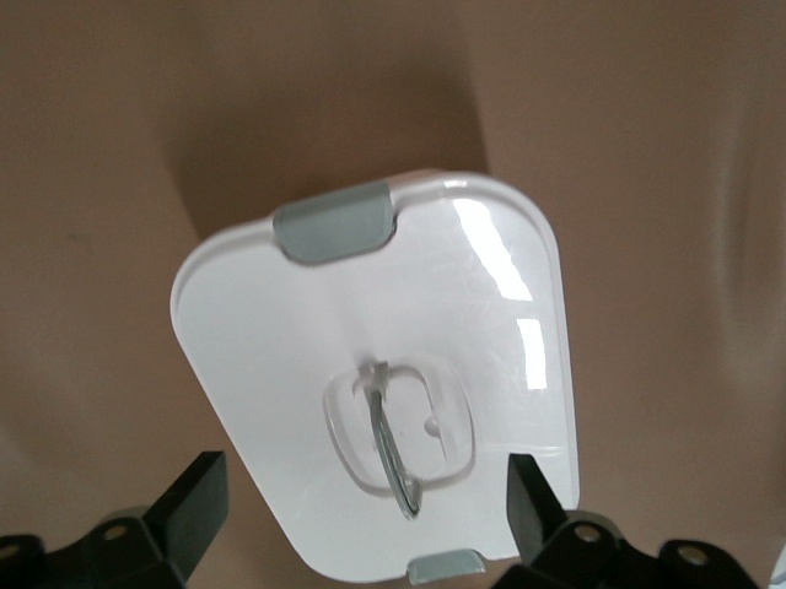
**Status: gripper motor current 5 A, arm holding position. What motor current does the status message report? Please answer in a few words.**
5 A

**What's the along-axis gap between the gripper tips and the white box @ (296, 308)? A rough figure will do. Use a full sentence.**
Moving straight along its axis, the tool tip reaches the level of the white box @ (296, 308) after 0.12 m.

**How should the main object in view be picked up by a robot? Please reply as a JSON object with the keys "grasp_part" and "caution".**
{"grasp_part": "the raised handle in the middle", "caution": "check that the side clips are fastened before lifting"}

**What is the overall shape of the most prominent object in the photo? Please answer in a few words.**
Rectangular with rounded corners

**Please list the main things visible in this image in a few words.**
White lidded container, black gripper fingers, brown surface

**What's the left-right and up-down distance between where the gripper is pointing and the white box @ (296, 308)? A rough figure will do. Use a full sentence.**
Getting the TCP in line with the white box @ (296, 308) takes 0.05 m left and 0.05 m up.

